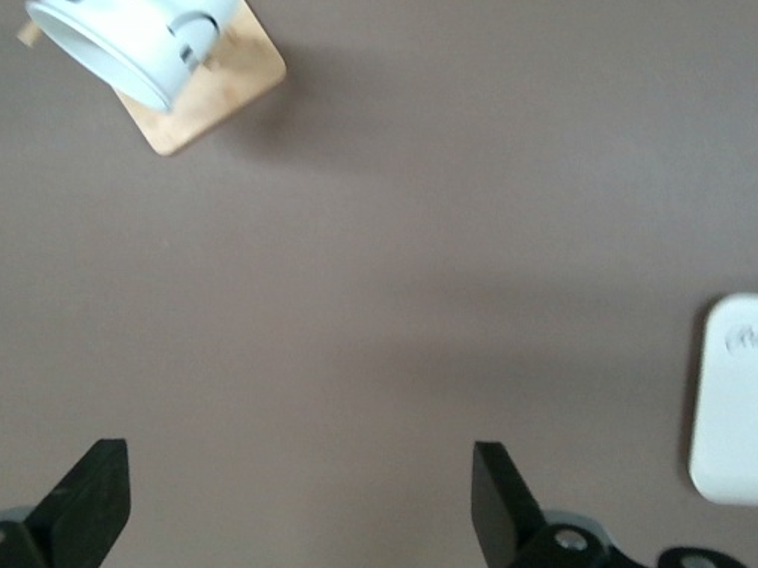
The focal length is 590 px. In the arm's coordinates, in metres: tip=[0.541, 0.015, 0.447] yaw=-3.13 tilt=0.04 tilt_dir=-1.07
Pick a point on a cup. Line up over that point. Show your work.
Cup: at (143, 41)
Spot straight below the gripper: (336, 286)
Offset right in the picture ≈ -0.095 m
Offset up in the picture ≈ 0.170 m
Picture right, in the arm's axes = (cos(yaw), sin(yaw)) = (cos(-3.13), sin(-3.13)) = (-1.000, -0.012)
Picture up, in the arm's axes = (-sin(yaw), cos(yaw)) = (0.012, -1.000)
Move = offset right * picture right + offset up * picture up = -0.095 * (-1.000, -0.012) + 0.170 * (0.012, -1.000) = (0.097, -0.169) m
Target = tip + move = (0.541, 0.015) + (0.097, -0.169) = (0.638, -0.154) m
Distance to move = sqrt(0.097^2 + (-0.169)^2) = 0.195 m
Lined up to begin with (within 0.02 m)? 0.195 >= 0.02, so no
